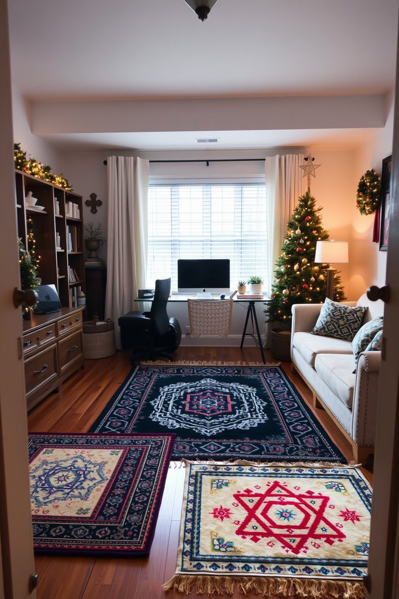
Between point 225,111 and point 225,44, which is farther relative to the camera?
point 225,111

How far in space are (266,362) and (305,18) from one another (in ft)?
10.9

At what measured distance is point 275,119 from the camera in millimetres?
4270

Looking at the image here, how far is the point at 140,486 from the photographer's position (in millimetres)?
2191

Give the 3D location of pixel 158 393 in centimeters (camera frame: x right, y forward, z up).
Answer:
(-38, 360, -87)

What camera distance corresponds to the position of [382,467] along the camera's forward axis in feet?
3.63

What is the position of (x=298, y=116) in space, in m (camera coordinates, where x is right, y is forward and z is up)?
(1.08, 4.25, 2.00)

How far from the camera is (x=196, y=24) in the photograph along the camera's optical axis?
9.44 ft

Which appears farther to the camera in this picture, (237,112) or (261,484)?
(237,112)

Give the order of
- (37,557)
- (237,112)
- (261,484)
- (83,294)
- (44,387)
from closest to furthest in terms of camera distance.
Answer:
(37,557) → (261,484) → (44,387) → (237,112) → (83,294)

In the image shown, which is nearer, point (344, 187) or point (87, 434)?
point (87, 434)

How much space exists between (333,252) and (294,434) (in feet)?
7.26

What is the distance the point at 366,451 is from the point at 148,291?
128 inches

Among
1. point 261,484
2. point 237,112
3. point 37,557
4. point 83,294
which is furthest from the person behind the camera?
point 83,294

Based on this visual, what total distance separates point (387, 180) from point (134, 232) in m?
3.05

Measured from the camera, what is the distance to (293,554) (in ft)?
5.52

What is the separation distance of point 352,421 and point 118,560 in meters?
1.54

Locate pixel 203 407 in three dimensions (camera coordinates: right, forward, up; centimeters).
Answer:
(4, 329, -92)

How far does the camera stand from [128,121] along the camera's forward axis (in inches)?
170

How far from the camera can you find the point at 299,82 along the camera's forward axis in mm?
3869

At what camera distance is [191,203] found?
5.38 meters

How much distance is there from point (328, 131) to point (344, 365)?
284 cm

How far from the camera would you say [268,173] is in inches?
202
